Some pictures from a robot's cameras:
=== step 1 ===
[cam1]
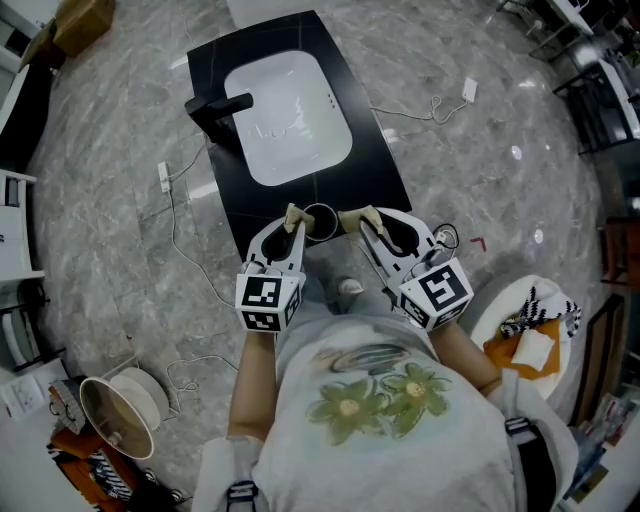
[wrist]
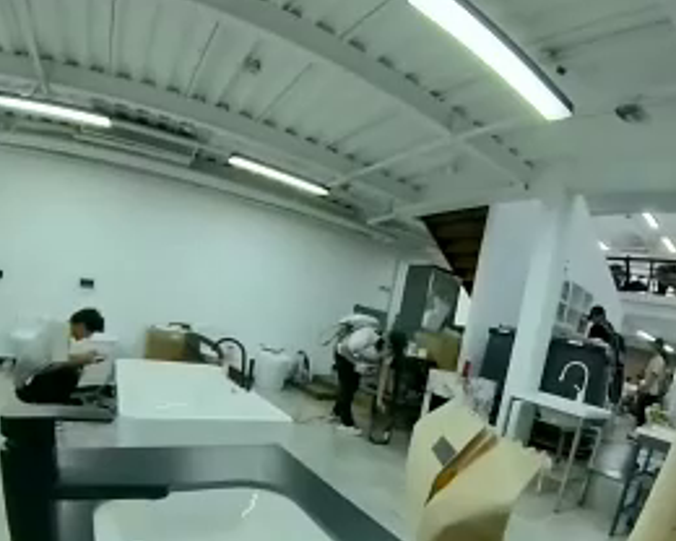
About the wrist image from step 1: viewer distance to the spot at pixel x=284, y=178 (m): 5.10
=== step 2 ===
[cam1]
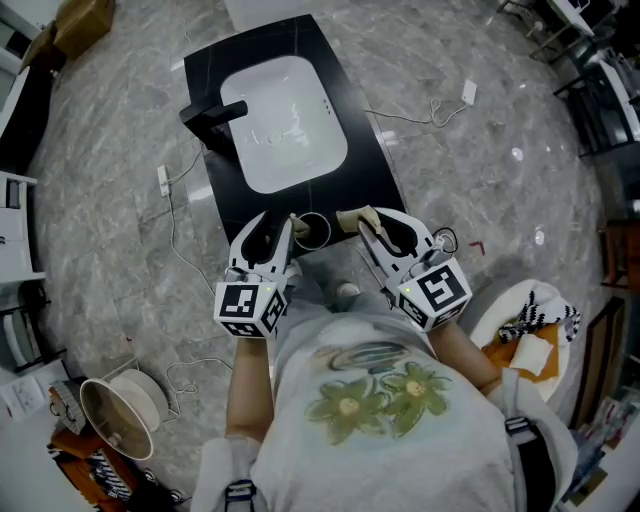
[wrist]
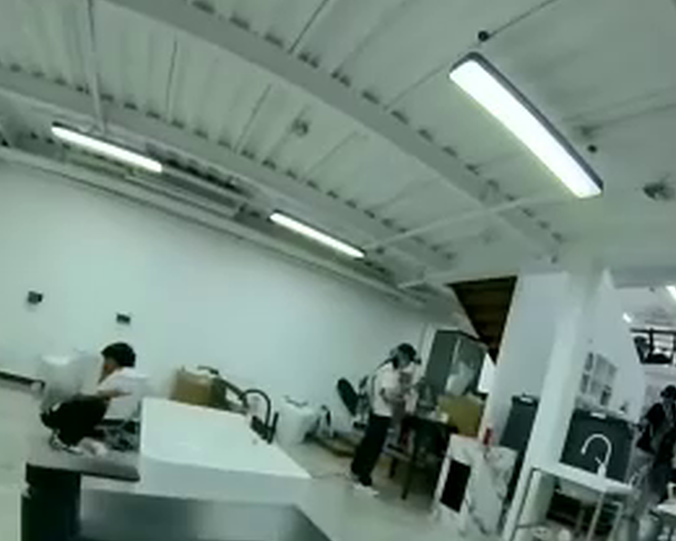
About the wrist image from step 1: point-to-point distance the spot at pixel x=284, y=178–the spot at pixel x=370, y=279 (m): 1.72
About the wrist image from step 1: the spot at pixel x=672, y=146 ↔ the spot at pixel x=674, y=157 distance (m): 0.13
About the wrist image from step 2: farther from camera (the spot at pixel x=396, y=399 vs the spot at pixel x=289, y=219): spot at pixel x=289, y=219
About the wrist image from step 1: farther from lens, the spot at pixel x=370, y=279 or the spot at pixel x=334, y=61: spot at pixel x=370, y=279
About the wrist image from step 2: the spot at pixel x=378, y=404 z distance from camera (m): 3.97
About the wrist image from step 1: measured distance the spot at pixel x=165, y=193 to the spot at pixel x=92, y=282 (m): 1.37
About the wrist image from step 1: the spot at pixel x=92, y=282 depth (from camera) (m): 4.79
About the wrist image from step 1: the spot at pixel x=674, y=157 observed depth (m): 2.71
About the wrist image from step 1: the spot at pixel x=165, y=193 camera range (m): 5.16
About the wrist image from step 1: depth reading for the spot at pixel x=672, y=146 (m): 2.64
